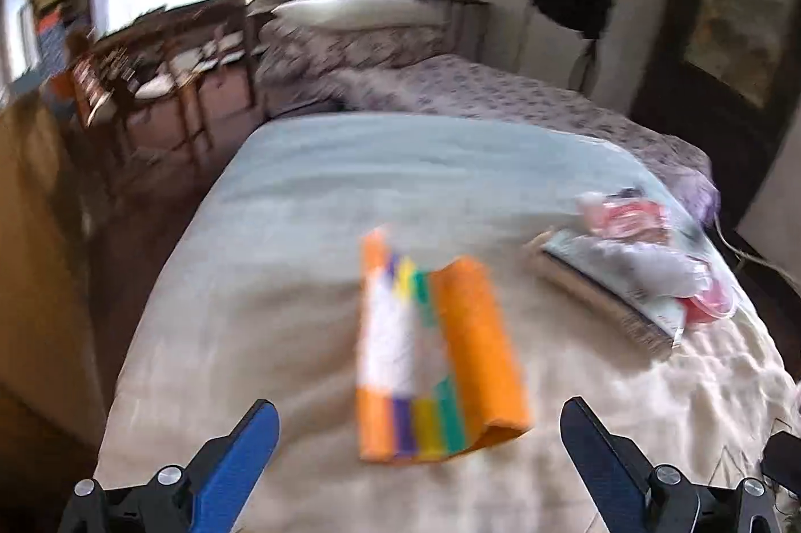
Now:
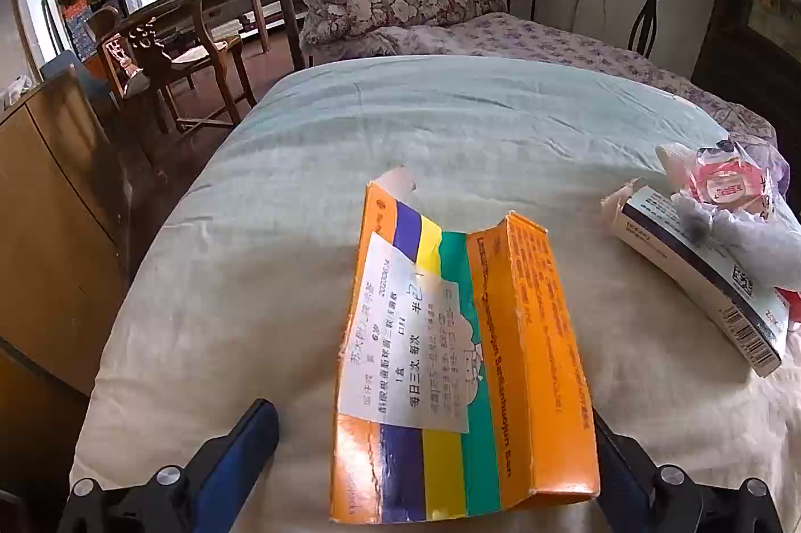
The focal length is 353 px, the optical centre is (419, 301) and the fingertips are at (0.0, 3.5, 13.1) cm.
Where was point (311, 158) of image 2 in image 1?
[302, 209]
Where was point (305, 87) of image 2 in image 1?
[288, 141]
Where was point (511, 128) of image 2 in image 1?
[459, 184]
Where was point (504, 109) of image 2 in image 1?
[454, 169]
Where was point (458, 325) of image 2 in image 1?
[425, 335]
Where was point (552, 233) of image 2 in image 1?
[490, 269]
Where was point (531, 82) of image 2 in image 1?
[477, 142]
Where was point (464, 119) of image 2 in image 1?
[422, 178]
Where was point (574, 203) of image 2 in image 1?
[507, 244]
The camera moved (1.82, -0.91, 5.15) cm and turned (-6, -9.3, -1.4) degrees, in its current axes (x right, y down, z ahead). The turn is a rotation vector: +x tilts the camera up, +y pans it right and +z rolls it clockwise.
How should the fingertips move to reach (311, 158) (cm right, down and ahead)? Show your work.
Same point in image 1: (302, 209)
Lens distortion: large, but it has little effect on this depth
With the camera's turn undone = (302, 209) rotated by (6, 9.3, 1.4) degrees = (363, 171)
Disparity in x = 363 - 311 = 52 px
Pixels from centre = 363 - 419 = -56 px
Depth = (focal length · move right - pixels from centre · move ahead) / disparity = (353 · 1.82 - (-56) · 5.15) / 52 = (642.46 - (-288.4)) / 52 = 930.86 / 52 = 17.9 cm
Right of the camera ≈ -6.1 cm
Down from the camera ≈ -8.0 cm
Offset = (right, down, depth) - fingertips = (-6.1, -8.0, 17.9) - (0.0, 3.5, 13.1) = (-6.1, -11.5, 4.8) cm
If I closed now, would that point be between the fingertips? no
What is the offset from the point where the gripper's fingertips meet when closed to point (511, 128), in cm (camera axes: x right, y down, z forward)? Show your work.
Same point in image 1: (459, 184)
Lens distortion: too large to triangulate
Depth ≈ 19.5 cm
Right of the camera ≈ 5.7 cm
Down from the camera ≈ -10.8 cm
Offset = (right, down, depth) - fingertips = (5.7, -10.8, 19.5) - (0.0, 3.5, 13.1) = (5.7, -14.3, 6.4) cm
If I closed now, would that point be between the fingertips? no
